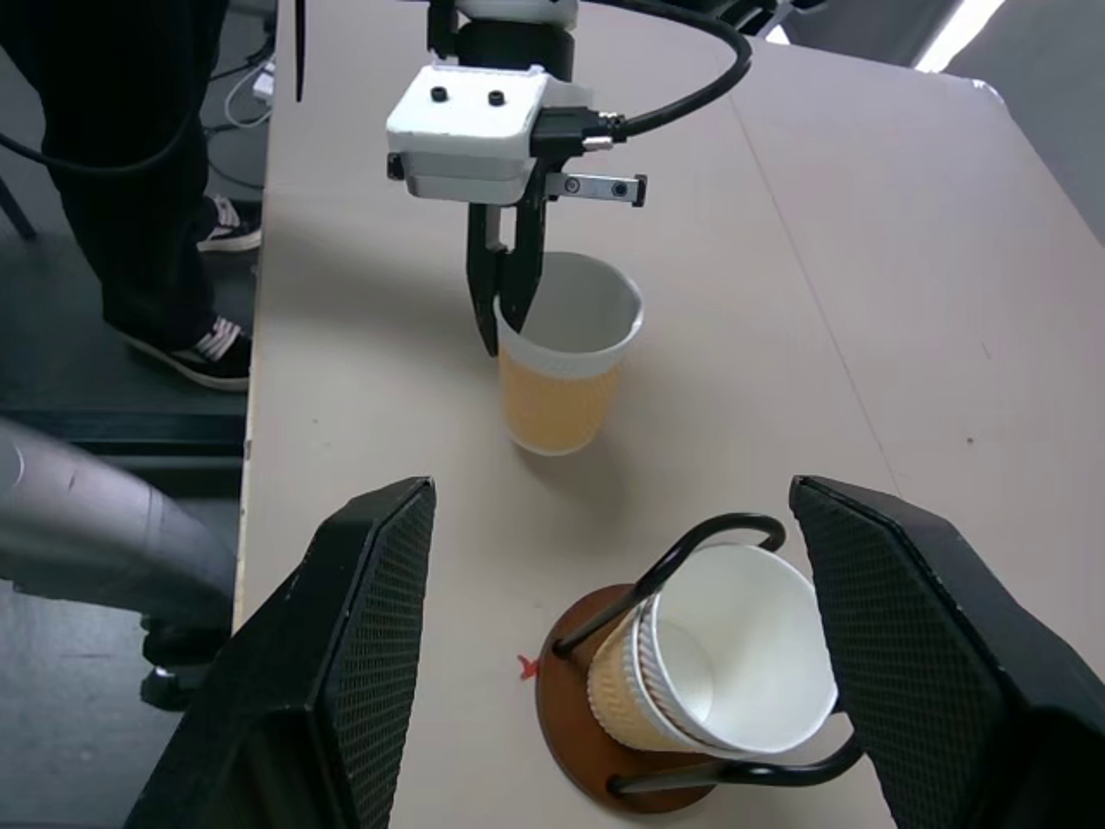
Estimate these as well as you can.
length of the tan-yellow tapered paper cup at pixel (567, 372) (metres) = 0.11
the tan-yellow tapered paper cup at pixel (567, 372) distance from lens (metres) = 0.32
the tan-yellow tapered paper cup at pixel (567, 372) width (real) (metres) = 0.06
